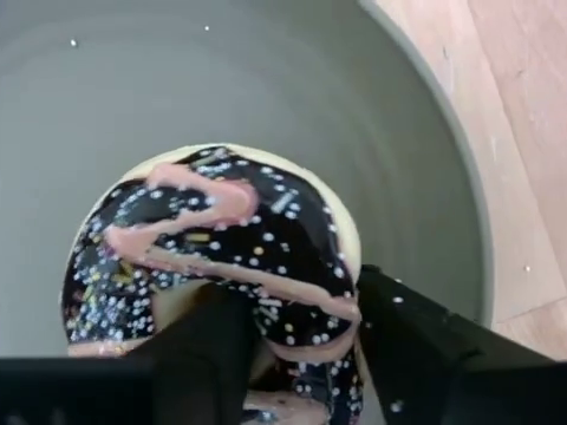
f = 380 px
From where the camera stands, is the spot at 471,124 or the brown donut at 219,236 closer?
the brown donut at 219,236
